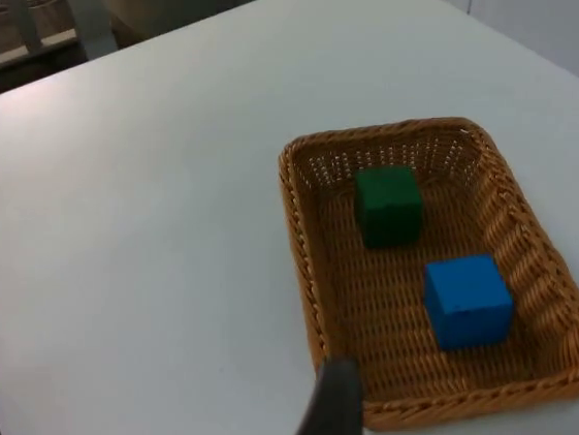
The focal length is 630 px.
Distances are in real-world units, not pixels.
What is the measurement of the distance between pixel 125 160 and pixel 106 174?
25mm

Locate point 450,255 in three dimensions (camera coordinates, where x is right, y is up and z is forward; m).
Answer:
(0.141, -0.034, 0.550)

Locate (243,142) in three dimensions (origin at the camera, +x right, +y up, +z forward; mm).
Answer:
(-51, 82, 687)

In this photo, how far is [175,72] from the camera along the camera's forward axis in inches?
30.96

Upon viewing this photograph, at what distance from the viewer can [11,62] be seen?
2085 millimetres

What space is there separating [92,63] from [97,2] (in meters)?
0.42

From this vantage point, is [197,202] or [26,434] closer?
[26,434]

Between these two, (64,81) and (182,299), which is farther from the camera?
(64,81)

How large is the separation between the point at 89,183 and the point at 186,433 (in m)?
0.30

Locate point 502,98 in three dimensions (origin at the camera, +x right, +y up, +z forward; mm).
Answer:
(239, 133, 711)

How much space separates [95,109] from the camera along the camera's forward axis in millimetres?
744

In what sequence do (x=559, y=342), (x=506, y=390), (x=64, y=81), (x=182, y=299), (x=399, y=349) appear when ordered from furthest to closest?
(x=64, y=81) → (x=182, y=299) → (x=399, y=349) → (x=559, y=342) → (x=506, y=390)

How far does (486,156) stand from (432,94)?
0.19 metres

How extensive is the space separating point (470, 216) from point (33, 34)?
188.9 centimetres

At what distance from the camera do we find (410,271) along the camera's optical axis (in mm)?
542

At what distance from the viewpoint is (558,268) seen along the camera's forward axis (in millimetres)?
465

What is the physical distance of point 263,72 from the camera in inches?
30.51

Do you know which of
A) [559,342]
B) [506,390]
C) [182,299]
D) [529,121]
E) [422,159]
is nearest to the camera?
[506,390]

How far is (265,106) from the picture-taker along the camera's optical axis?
728mm

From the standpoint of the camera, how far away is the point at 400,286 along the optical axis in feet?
1.74

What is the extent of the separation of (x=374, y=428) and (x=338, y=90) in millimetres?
444

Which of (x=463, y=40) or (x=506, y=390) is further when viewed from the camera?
(x=463, y=40)

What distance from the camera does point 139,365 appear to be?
1.653 feet
